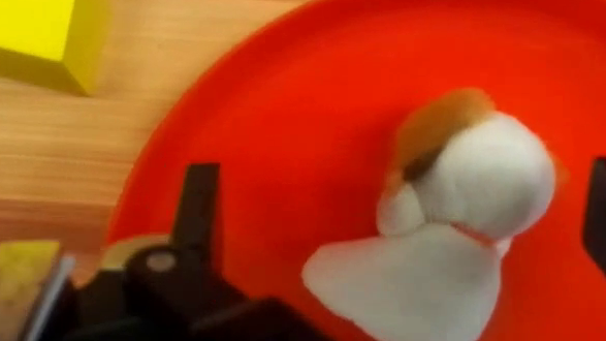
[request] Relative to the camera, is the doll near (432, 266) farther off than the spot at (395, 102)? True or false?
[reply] false
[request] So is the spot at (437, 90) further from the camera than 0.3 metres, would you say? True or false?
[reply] false
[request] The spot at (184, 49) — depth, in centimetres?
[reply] approx. 21.1 centimetres
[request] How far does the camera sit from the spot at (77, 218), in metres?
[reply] approx. 0.221 metres
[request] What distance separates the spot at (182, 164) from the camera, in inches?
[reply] approx. 8.2 inches
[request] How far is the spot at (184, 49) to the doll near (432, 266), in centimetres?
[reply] approx. 9.1 centimetres
